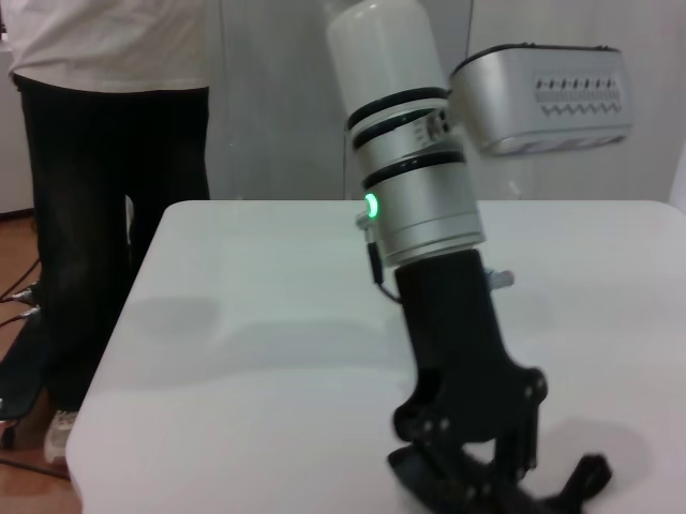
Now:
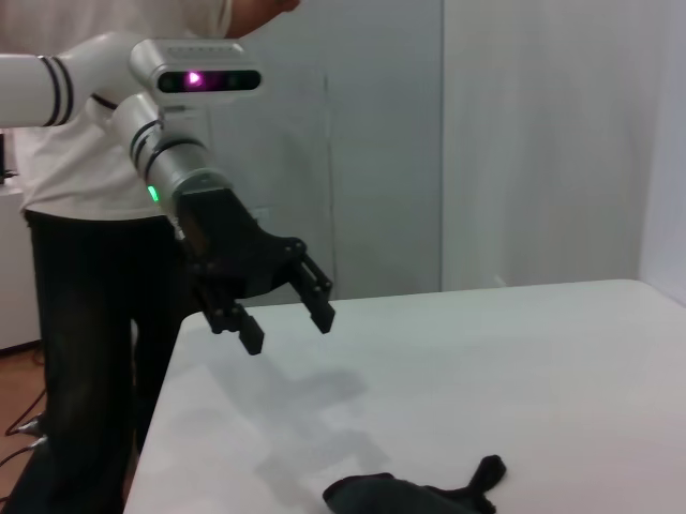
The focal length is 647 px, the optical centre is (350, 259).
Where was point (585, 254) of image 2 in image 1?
[614, 171]
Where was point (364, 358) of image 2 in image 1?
[361, 273]
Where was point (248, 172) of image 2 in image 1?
[257, 49]
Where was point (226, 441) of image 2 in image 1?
[199, 356]
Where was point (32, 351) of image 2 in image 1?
[30, 219]
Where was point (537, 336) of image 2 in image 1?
[554, 265]
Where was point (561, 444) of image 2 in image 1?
[567, 393]
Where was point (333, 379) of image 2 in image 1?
[324, 295]
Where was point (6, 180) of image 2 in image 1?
[3, 35]
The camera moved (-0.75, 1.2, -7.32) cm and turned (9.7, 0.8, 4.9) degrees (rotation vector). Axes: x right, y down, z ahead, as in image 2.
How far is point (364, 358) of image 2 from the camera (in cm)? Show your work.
Same point in image 1: (361, 273)
Lens distortion: small
Without the rotation = (361, 273) rotated by (-9.7, -0.8, -4.9) degrees = (358, 383)
Disparity in y = 383 - 358 = 25 px
Pixels from centre = 383 - 259 = 124 px
Depth = (focal length · move down - pixels from centre · move ahead) / disparity = (647 · 1.2 - 124 · (-7.32)) / 25 = (776.4 - (-907.68)) / 25 = 1684.08 / 25 = 67.4 cm
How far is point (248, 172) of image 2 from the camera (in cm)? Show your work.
Same point in image 1: (257, 49)
Lens distortion: small
Without the rotation = (257, 49) rotated by (-9.7, -0.8, -4.9) degrees = (239, 173)
Disparity in x = 239 - 248 = -9 px, too small to triangulate
Depth by eye ≈ 163.6 cm
